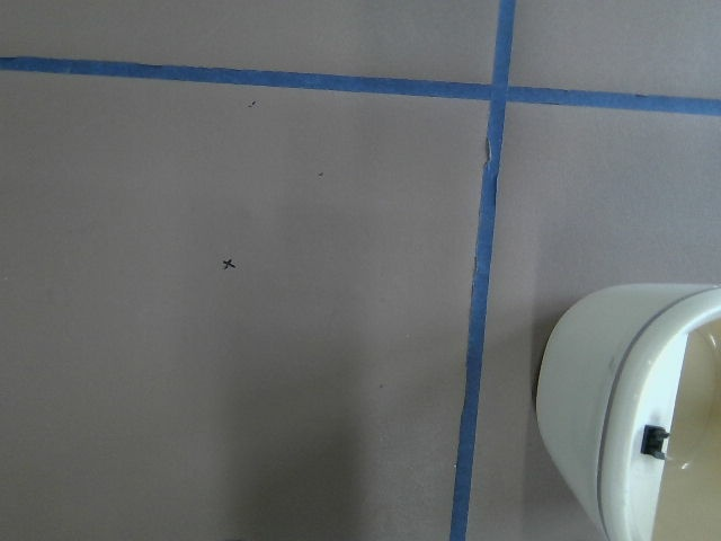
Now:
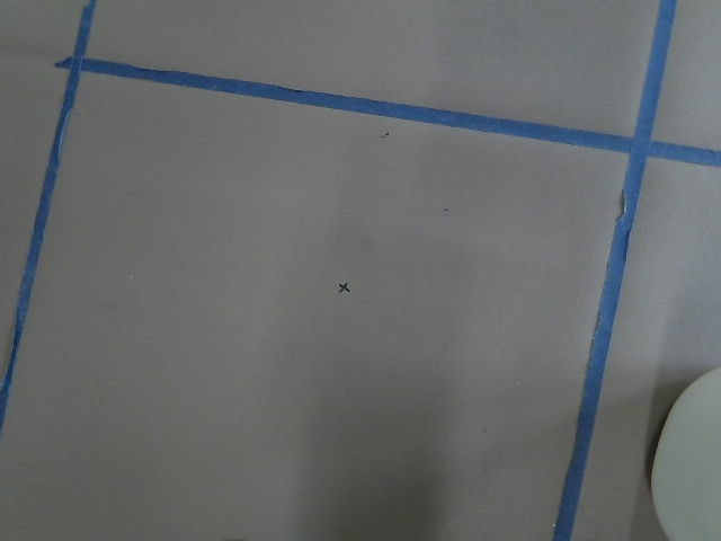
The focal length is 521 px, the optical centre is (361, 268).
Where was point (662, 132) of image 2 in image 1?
[518, 76]
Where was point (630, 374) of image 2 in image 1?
[510, 314]
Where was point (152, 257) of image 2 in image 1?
[26, 255]
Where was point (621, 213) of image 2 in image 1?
[487, 160]
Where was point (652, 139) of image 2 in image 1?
[510, 84]
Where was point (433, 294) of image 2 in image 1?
[317, 260]
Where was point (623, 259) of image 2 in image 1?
[493, 205]
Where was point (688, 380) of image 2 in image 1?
[560, 312]
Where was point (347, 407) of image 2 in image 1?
[246, 382]
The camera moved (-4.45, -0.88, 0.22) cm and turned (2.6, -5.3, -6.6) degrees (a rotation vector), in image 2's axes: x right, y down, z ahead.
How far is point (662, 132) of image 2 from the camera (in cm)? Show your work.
Match in image 1: (518, 76)
Lens distortion: small
Without the rotation = (518, 76) rotated by (-2.6, 5.3, 6.6) degrees = (590, 119)
Shift in x = 590 - 662 = -72 px
Pixels from centre = 590 - 361 = 229 px
Depth = (focal length * move right - pixels from centre * move ahead) / shift = (521 * (-4.45) - 229 * 0.22) / (-72) = (-2318.45 - 50.38) / (-72) = -2368.83 / (-72) = 32.9 cm
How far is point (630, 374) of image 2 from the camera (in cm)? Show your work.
Match in image 1: (510, 314)
Lens distortion: small
Without the rotation = (510, 314) rotated by (-2.6, 5.3, 6.6) degrees = (557, 360)
Shift in x = 557 - 630 = -73 px
Pixels from centre = 557 - 361 = 196 px
Depth = (focal length * move right - pixels from centre * move ahead) / shift = (521 * (-4.45) - 196 * 0.22) / (-73) = (-2318.45 - 43.12) / (-73) = -2361.57 / (-73) = 32.4 cm
